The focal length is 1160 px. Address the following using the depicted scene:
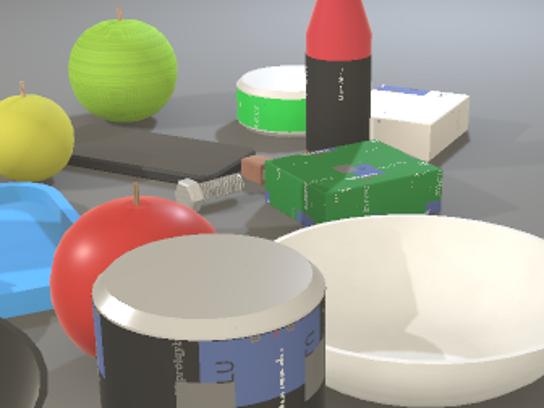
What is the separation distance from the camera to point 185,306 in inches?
13.54

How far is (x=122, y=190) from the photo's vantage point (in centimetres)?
76.3

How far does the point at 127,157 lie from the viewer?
799mm

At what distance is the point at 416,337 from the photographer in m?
0.552

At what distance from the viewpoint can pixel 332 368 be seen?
0.462 m

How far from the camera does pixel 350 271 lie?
585 millimetres

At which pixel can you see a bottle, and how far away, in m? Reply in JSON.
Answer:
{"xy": [337, 62], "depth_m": 0.752}

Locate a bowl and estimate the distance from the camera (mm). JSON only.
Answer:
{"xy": [444, 306], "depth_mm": 575}

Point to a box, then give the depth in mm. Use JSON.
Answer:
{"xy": [418, 119], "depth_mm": 812}

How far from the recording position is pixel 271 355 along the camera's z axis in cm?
34.2

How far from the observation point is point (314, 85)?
76.5cm
